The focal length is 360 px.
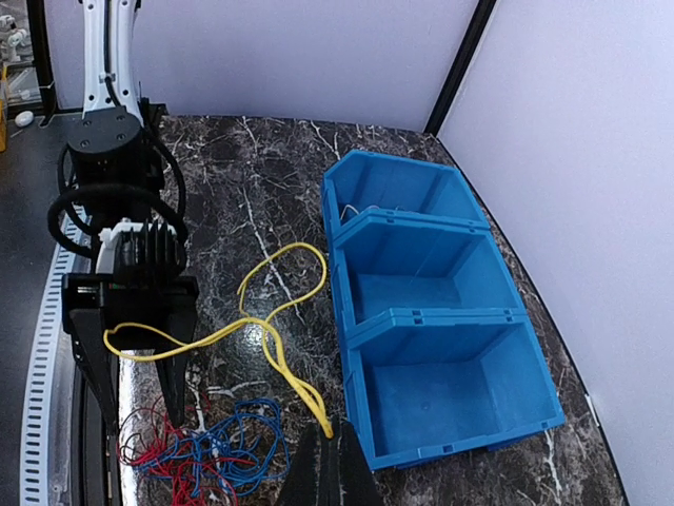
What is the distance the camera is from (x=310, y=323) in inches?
18.78

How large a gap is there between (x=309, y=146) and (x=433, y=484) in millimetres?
663

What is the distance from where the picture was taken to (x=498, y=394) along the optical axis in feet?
1.43

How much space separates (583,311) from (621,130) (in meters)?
0.33

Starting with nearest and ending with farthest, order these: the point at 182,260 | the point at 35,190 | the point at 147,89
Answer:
the point at 182,260 → the point at 35,190 → the point at 147,89

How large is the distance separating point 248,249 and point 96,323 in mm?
348

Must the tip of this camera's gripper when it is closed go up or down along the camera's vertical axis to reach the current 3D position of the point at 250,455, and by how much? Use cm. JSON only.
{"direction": "down", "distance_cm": 16.9}

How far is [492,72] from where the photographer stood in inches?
28.96

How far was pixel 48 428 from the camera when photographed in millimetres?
292

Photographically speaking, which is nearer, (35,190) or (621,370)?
(621,370)

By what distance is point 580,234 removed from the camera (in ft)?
1.81

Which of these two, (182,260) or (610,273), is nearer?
(182,260)

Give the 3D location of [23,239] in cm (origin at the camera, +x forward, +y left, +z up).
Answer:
(43.1, 47.9, 2.2)

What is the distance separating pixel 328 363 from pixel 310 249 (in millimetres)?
188

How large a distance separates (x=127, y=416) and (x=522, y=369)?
48.1 cm

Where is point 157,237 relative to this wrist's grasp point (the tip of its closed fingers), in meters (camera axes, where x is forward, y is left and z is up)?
(0.072, 0.084, 0.060)

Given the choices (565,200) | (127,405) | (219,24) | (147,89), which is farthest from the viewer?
(147,89)

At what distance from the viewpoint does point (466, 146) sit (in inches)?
33.82

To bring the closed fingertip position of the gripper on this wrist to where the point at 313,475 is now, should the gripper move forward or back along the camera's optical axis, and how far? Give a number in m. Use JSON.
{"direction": "back", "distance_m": 0.027}

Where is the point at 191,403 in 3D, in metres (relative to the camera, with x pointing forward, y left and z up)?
(0.369, 0.155, -0.171)

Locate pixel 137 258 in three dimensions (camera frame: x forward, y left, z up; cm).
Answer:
(15.7, 9.1, -0.2)

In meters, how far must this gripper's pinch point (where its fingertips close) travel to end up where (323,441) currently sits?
0.01

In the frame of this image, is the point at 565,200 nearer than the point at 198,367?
No

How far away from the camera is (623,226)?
0.46 metres

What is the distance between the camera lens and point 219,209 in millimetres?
572

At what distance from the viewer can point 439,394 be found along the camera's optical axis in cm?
44.3

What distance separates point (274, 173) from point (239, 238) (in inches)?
7.11
